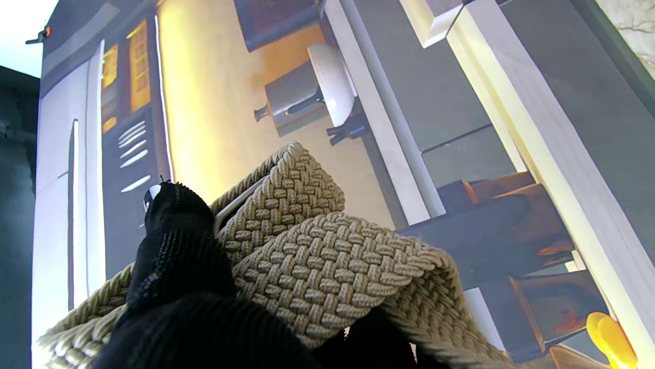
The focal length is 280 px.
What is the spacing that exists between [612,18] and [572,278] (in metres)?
0.288

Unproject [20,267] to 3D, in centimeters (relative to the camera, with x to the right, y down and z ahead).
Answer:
(-158.8, 38.6, 145.3)

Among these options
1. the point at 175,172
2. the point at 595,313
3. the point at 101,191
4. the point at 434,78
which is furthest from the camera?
the point at 101,191

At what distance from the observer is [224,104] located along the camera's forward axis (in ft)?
1.614

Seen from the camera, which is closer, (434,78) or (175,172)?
(434,78)

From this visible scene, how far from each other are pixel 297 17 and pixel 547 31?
1.151 feet

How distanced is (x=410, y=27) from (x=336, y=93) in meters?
0.133

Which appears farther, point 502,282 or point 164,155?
point 164,155

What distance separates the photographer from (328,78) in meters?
0.420

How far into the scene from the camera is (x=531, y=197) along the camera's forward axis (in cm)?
30.3

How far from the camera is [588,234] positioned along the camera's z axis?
28.2cm

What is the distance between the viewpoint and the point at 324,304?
0.225 feet

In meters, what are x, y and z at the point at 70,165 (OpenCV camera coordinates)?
(-0.594, -0.067, 0.658)

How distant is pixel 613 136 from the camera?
289mm

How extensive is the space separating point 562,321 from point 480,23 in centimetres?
35.6

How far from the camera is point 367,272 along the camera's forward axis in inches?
2.81

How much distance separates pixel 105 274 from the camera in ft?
1.743
